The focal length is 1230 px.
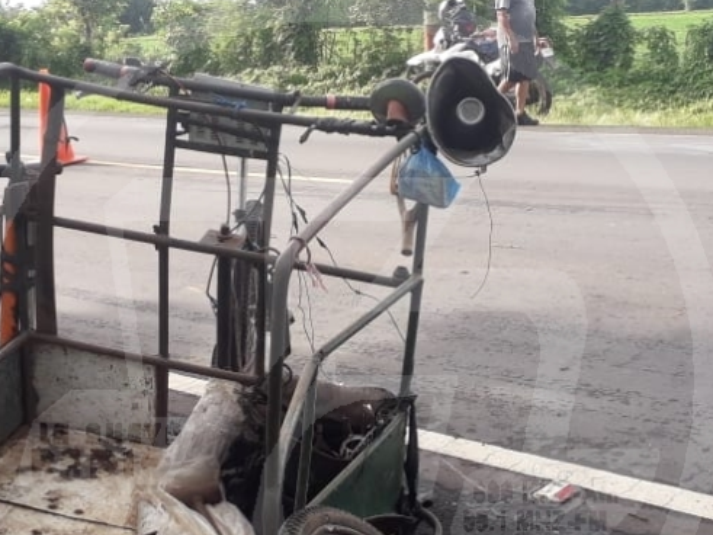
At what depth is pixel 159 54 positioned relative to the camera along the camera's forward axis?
27025 mm

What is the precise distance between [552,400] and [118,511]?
2.43 meters

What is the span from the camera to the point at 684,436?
5.52m

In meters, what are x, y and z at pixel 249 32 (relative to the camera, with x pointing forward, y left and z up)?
(26.00, 2.23, 4.83)

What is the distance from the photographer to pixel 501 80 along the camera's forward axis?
15914 millimetres

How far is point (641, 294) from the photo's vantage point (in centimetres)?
786

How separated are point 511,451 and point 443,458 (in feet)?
1.06

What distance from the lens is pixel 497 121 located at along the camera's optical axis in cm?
365

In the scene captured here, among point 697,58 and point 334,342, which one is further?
point 697,58

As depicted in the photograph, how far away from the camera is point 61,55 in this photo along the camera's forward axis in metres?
31.3

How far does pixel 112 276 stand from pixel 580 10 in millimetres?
20132

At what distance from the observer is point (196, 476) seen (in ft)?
13.7

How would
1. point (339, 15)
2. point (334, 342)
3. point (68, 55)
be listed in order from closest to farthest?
point (334, 342)
point (339, 15)
point (68, 55)

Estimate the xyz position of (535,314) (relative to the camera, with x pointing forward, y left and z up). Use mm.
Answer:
(7483, -1083, -290)

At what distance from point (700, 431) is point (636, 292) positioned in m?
2.39

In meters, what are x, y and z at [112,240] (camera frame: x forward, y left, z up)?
(9.57, 1.90, 0.20)

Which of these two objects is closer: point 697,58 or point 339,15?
point 697,58

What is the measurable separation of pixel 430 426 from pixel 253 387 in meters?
1.45

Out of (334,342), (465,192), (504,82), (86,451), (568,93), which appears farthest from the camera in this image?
(568,93)

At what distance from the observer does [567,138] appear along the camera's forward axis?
15432mm

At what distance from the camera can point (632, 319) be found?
7327 millimetres

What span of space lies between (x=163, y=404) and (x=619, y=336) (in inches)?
122

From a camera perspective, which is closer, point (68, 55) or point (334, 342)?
point (334, 342)
